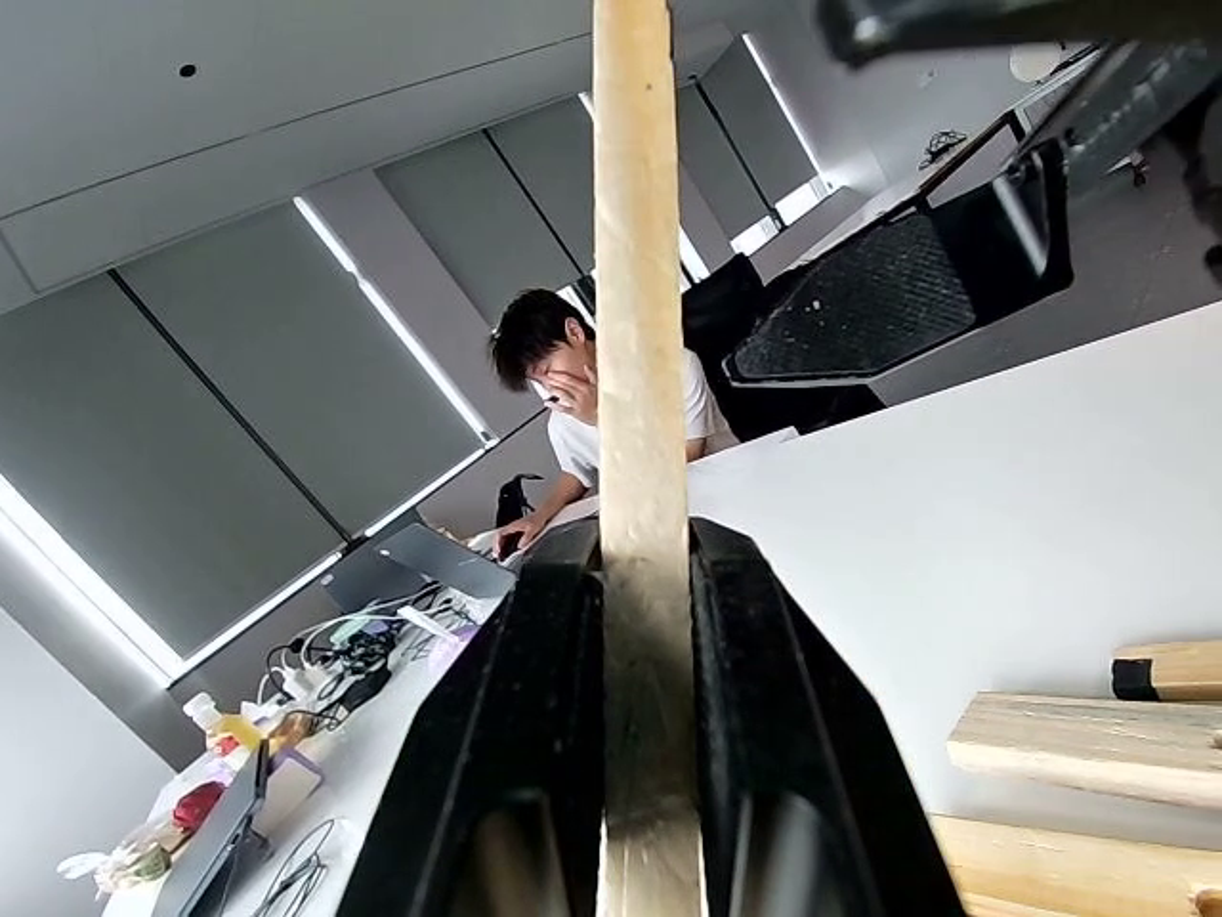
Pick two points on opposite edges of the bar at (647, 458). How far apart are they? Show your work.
True span: about 1.2 cm
Opposite edges: (602, 458), (686, 458)
Span in the image = 686 - 602 = 84 px
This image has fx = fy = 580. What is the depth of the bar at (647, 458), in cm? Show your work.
Depth = focal length * true span / span in the image = 580 * 1.2 / 84 = 8.3 cm
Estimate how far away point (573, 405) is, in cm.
112.5
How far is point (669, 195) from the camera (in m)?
0.088
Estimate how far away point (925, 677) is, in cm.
33.4
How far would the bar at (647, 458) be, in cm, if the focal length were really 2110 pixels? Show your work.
Depth = focal length * true span / span in the image = 2110 * 1.2 / 84 = 30.1 cm
